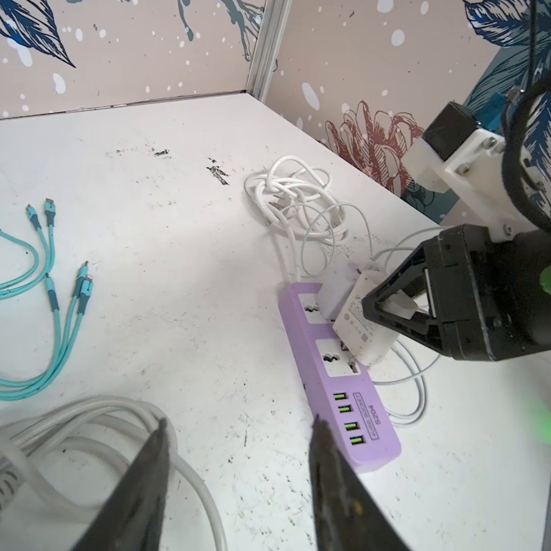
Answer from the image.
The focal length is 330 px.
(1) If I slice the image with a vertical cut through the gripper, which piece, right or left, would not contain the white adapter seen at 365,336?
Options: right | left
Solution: left
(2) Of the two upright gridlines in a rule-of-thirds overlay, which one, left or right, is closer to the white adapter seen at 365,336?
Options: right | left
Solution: right
